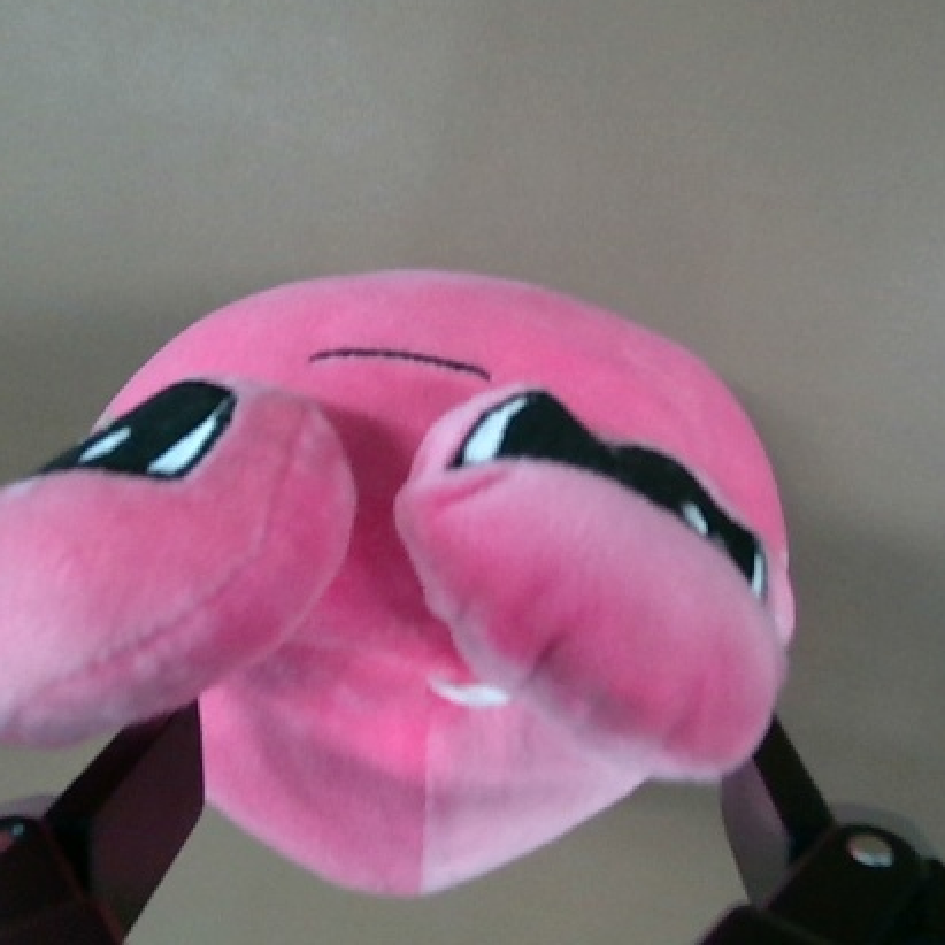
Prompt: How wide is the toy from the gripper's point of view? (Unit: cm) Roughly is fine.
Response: Around 9 centimeters.

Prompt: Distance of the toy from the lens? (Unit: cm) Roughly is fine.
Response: Around 10 centimeters.

